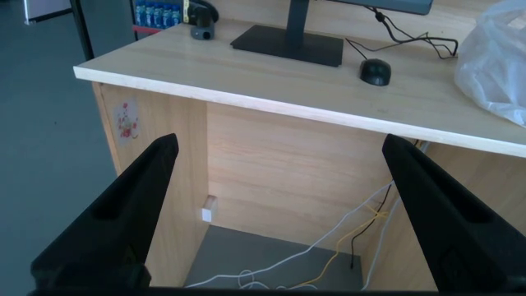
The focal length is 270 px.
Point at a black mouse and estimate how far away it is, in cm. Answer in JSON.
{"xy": [376, 71], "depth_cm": 44.7}
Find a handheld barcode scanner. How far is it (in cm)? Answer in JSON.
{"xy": [204, 20], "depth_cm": 55.4}
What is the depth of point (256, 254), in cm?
112.5
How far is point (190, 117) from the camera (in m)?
0.770
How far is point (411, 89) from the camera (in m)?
0.451
